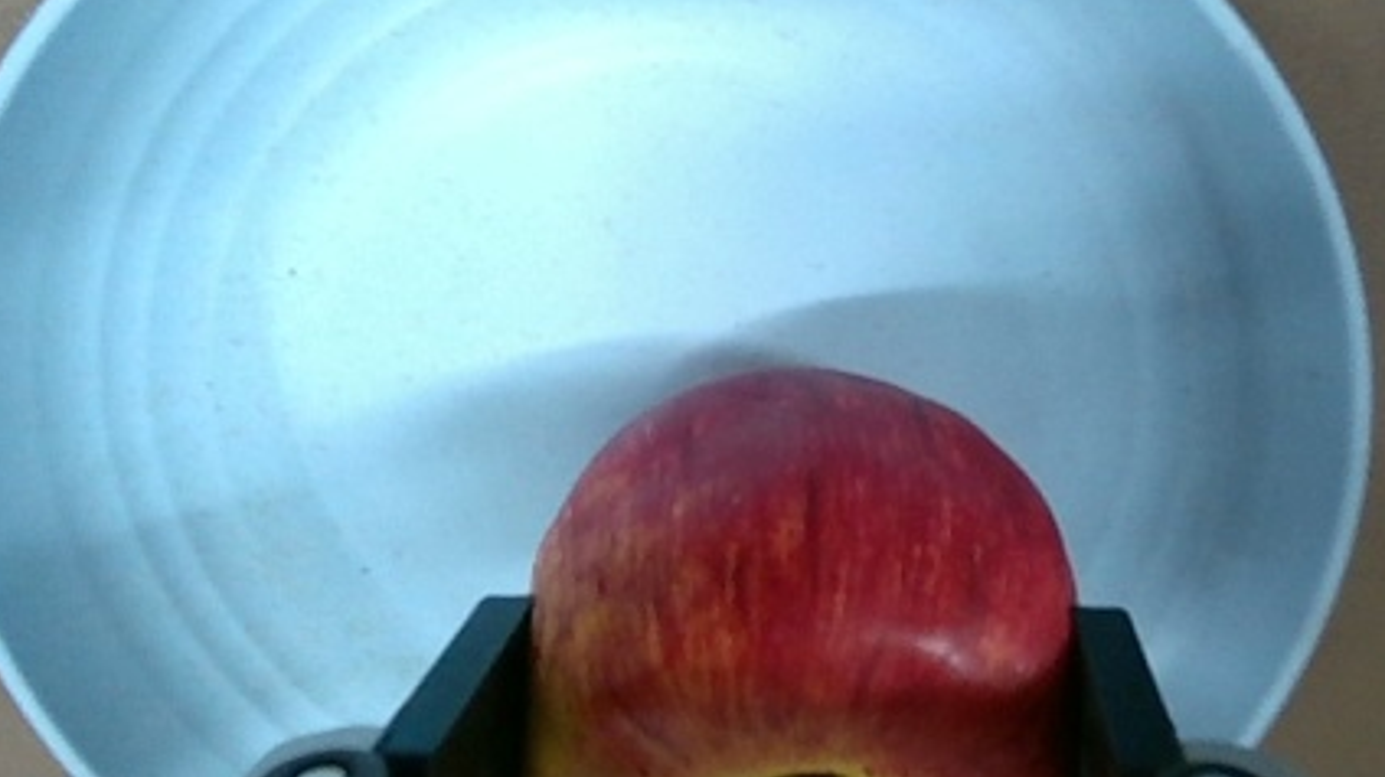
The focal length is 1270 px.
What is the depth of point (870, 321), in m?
0.193
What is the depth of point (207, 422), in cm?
18.9
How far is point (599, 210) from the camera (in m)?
0.185
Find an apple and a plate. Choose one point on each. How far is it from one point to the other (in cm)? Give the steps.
Apple: pixel (801, 657), depth ~ 12.8 cm
Plate: pixel (481, 151), depth ~ 18.1 cm
Gap across the image ~ 7.3 cm
Depth gap = 18.1 - 12.8 = 5.3 cm
Straight-line distance = sqrt(gap across the image**2 + depth gap**2) = sqrt(7.3**2 + 5.3**2) = 9.0 cm
